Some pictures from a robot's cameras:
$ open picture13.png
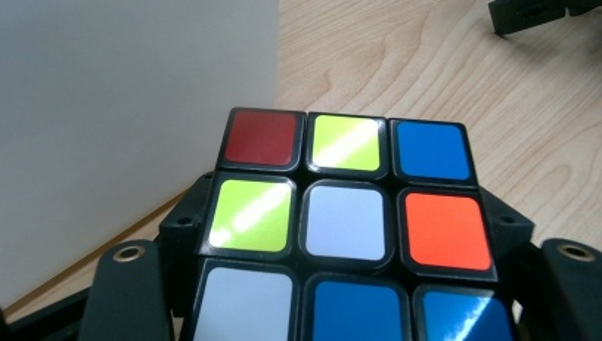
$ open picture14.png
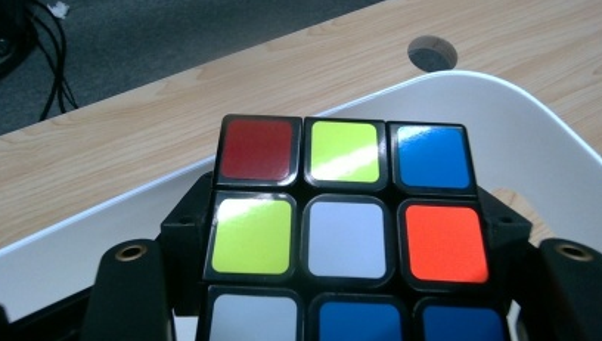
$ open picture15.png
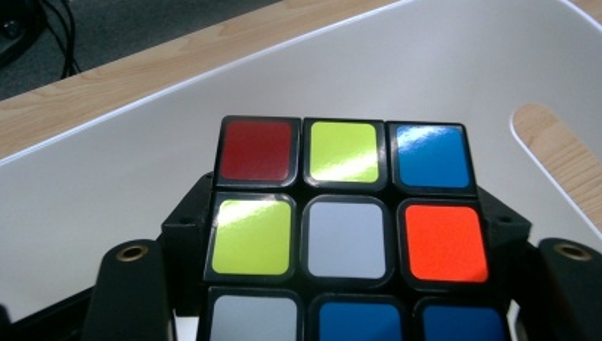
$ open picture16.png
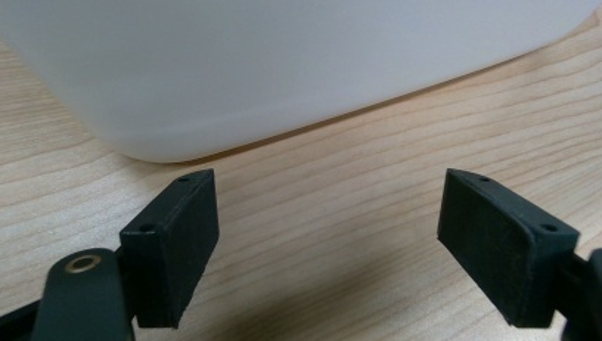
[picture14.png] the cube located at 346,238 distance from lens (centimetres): 7
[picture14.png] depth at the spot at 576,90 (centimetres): 31
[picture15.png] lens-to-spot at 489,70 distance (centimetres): 16
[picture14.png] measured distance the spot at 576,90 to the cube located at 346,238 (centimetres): 36
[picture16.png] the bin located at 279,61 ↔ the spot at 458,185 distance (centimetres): 6
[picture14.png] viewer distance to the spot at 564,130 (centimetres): 11
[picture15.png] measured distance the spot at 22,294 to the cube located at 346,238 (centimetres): 15
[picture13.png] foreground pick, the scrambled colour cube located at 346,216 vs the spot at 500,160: scrambled colour cube located at 346,216
